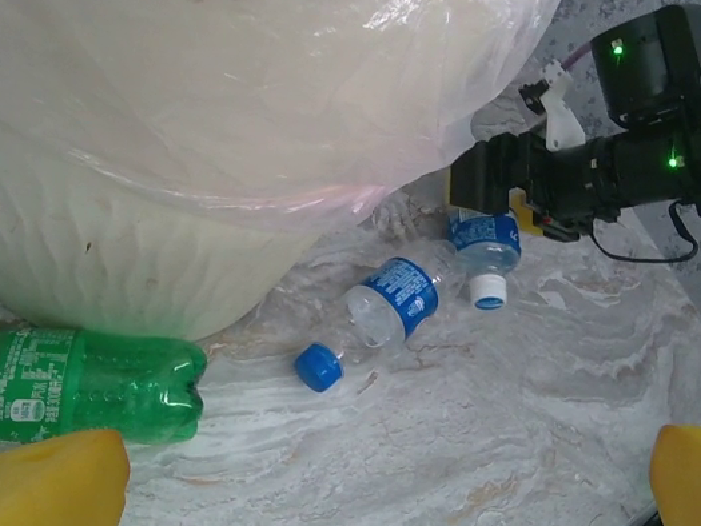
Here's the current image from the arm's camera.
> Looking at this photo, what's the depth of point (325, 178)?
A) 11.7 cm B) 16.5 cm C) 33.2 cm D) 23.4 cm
B)
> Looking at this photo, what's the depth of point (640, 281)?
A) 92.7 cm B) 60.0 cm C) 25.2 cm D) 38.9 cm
B)
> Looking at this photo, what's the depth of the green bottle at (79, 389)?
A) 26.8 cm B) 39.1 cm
A)
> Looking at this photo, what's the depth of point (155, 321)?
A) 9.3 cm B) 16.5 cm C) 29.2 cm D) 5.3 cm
C)
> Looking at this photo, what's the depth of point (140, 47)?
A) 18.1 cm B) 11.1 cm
B)
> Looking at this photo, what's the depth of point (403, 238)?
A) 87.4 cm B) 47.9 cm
B)
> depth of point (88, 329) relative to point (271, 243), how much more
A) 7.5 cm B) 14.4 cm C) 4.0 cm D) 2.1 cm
A)
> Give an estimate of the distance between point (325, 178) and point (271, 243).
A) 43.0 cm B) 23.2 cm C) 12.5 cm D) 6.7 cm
D)
